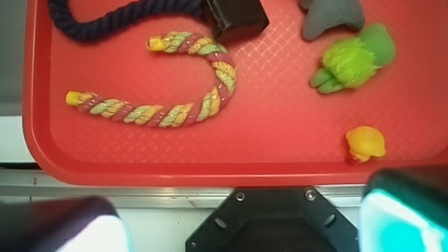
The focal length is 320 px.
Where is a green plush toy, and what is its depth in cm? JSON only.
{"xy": [353, 59], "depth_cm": 26.6}
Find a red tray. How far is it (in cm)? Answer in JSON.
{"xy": [245, 153], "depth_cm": 28.4}
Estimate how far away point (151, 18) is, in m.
0.285
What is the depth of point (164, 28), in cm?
28.5
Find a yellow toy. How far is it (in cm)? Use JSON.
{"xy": [365, 143], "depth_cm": 27.3}
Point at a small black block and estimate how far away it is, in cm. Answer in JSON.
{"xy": [234, 11], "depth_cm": 25.3}
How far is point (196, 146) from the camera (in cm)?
28.2
